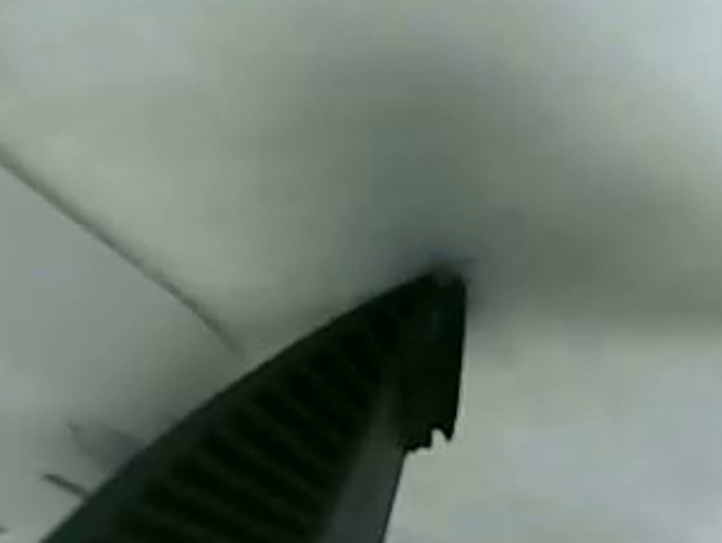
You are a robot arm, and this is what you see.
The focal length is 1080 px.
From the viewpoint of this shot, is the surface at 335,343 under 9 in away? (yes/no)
yes

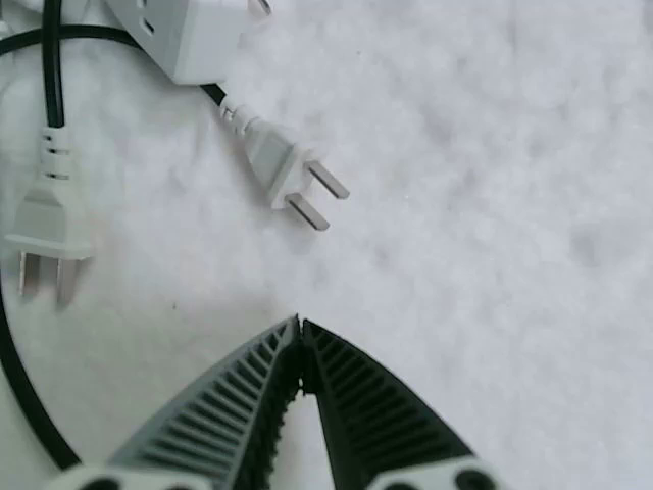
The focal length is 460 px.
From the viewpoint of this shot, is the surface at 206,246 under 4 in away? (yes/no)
no

